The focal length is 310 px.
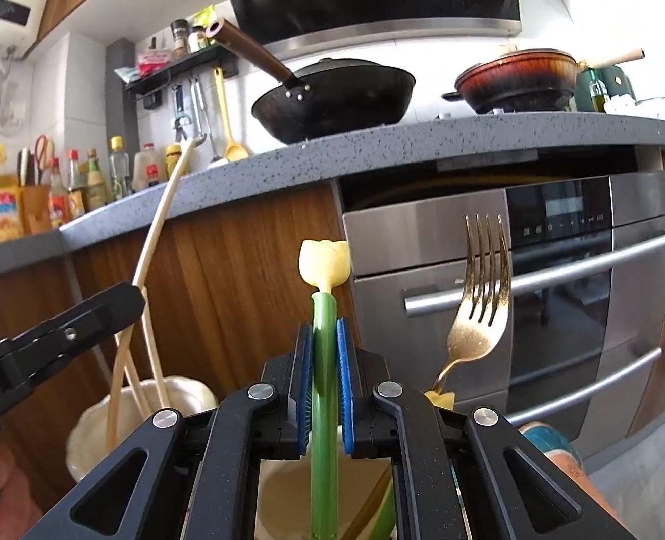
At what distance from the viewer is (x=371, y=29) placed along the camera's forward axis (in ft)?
2.330

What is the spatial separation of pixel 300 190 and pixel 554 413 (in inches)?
18.97

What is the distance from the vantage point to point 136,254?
0.385 m

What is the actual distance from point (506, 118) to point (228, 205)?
341 mm

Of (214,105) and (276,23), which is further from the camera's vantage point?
(214,105)

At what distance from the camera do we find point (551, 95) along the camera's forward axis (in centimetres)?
45.0

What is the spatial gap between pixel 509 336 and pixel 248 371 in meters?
0.362

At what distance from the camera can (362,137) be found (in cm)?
29.7

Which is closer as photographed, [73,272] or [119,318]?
[119,318]

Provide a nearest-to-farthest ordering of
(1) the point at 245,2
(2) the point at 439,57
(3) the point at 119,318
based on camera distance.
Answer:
(3) the point at 119,318
(1) the point at 245,2
(2) the point at 439,57

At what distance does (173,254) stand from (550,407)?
0.581 m

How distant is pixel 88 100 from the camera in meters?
0.701

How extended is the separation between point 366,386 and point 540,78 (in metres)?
0.666

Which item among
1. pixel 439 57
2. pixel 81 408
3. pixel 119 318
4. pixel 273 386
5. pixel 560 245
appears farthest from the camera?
pixel 439 57

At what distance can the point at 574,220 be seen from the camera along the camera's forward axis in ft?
1.048

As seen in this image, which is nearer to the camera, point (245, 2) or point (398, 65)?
point (245, 2)

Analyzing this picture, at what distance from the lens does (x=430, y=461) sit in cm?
5.6

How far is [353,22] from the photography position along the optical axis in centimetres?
69.5

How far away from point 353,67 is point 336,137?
0.871ft

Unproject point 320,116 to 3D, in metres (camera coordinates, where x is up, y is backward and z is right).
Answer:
(0.276, -0.515, -0.020)

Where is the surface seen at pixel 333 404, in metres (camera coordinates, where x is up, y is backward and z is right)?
(-0.050, -0.107, 0.001)

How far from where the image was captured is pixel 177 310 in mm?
399

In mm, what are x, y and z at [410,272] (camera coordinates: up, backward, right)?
(-3, -356, 91)
